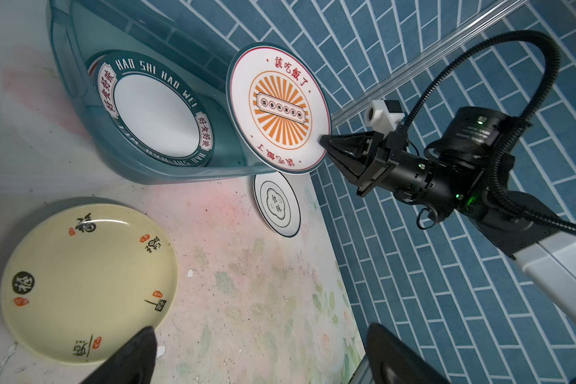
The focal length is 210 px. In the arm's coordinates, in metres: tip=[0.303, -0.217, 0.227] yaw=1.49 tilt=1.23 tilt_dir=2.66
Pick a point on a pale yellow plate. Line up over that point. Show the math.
Pale yellow plate: at (88, 285)
Going straight down, the gripper lands at: (102, 345)
Gap right in the picture ~ -0.031 m
Gap up in the picture ~ 0.048 m
Picture right, in the arm's axes = (cos(yaw), sin(yaw)) = (cos(1.49), sin(1.49)) = (0.081, 0.997)
Picture up, in the arm's axes = (-sin(yaw), cos(yaw)) = (-0.997, 0.081)
Move = gap right * picture right + gap up * picture up = -0.031 * (0.081, 0.997) + 0.048 * (-0.997, 0.081) = (-0.050, -0.027) m
Goal = tip + move = (0.303, -0.217) + (-0.050, -0.027) = (0.253, -0.244) m
Length of the move = sqrt((-0.050)**2 + (-0.027)**2) = 0.057 m
Already lined up (within 0.02 m)? 0.057 >= 0.02, so no
